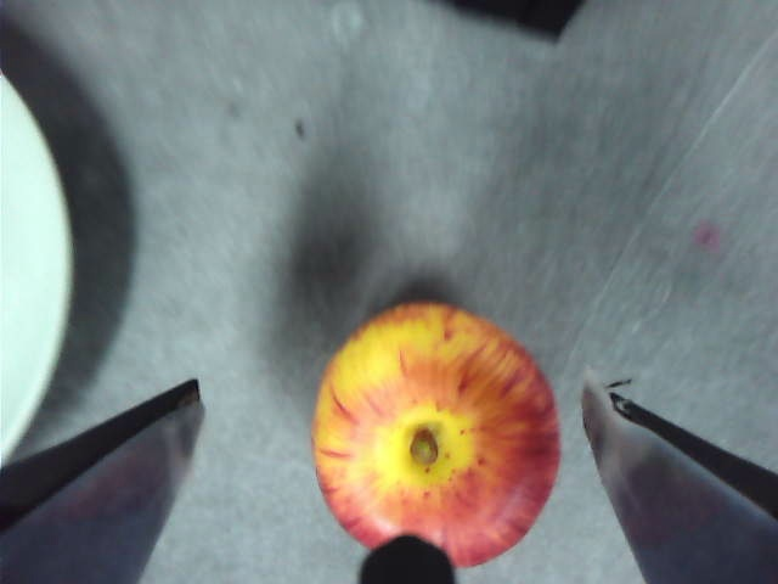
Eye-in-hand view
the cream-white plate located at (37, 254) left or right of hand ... left
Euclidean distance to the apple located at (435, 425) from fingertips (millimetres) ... 14
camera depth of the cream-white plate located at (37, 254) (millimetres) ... 179
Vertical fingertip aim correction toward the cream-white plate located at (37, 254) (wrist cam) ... up
